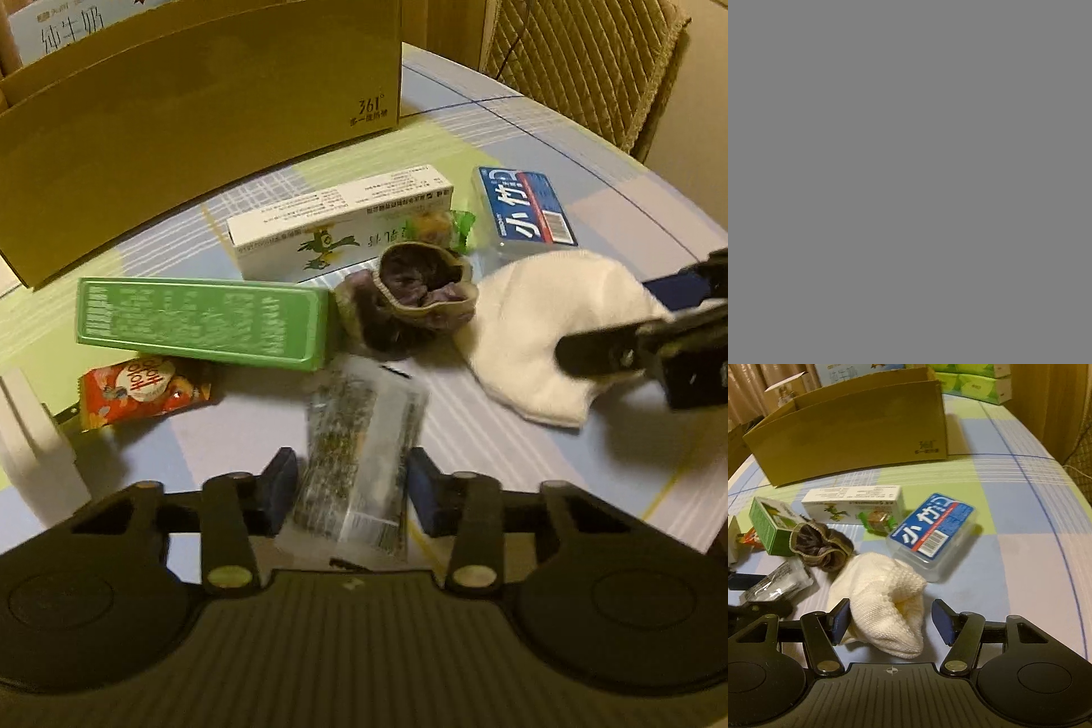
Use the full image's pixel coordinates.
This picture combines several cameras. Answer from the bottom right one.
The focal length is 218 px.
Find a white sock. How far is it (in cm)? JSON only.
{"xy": [883, 606], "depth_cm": 11.6}
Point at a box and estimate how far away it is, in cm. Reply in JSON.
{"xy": [857, 426], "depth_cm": 27.0}
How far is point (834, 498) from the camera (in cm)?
23.8
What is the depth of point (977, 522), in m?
0.224
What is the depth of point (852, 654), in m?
0.165
